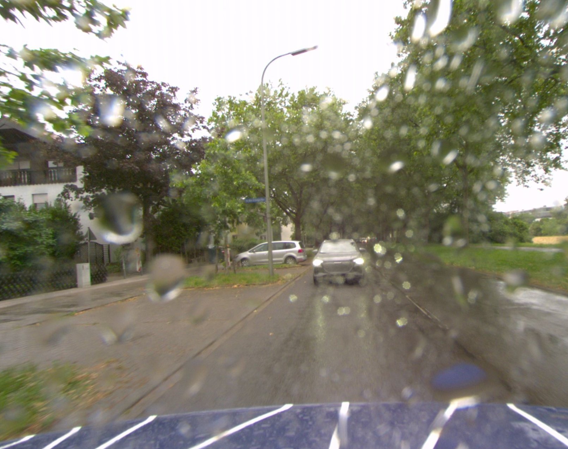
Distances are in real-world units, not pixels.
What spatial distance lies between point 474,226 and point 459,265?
35.2 meters

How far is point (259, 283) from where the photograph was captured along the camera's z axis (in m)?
12.2

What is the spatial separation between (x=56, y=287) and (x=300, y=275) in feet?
31.1

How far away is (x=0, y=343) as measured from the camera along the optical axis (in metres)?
7.05

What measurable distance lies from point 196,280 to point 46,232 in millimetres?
6335

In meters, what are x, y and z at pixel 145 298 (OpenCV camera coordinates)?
(-4.43, 2.51, 11.79)

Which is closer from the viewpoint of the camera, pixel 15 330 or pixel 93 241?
pixel 15 330

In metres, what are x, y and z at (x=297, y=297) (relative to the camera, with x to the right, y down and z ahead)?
(0.51, 2.20, 9.72)

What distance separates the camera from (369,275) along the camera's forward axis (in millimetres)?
14109

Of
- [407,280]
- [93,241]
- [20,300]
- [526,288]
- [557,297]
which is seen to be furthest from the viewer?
[93,241]

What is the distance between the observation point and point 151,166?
2123 cm

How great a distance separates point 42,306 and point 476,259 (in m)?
17.9

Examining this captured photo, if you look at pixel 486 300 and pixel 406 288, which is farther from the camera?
pixel 406 288

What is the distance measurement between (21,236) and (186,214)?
429 inches

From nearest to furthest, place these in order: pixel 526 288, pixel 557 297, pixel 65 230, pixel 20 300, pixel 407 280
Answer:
pixel 557 297
pixel 526 288
pixel 407 280
pixel 20 300
pixel 65 230

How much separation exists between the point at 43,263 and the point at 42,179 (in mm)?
14924

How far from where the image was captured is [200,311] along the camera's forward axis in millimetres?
8803

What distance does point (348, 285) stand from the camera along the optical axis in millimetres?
11538

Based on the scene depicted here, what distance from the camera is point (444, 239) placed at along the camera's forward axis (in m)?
48.4

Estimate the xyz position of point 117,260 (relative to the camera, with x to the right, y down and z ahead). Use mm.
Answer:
(-9654, 2271, 21741)

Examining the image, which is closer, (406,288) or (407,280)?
(406,288)

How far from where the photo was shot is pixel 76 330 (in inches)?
311

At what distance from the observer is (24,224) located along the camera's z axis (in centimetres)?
1423
